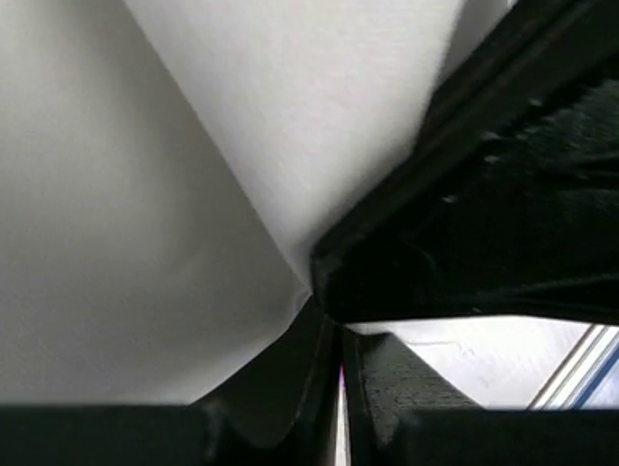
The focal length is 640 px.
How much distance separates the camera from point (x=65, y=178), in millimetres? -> 91 mm.
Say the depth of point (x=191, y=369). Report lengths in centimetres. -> 13.0 cm.
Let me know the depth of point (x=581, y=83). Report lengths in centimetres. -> 6.7 cm.
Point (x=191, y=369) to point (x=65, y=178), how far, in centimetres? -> 5.3 cm.
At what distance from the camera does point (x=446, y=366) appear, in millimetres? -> 216 mm.
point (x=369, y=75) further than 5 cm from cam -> Yes.
